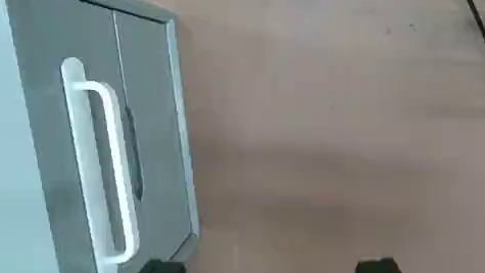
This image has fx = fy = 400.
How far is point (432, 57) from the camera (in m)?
0.57
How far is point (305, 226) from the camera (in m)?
0.62
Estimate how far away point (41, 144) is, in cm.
28.6
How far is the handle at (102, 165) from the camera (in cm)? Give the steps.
Actual size ≈ 16.6 cm
Edges: (89, 81), (119, 264)
Apparent size = sqrt((119 - 89)^2 + (264 - 81)^2) = 185 px
Depth = focal length * actual size / apparent size = 400 * 16.6 / 185 = 35.9 cm
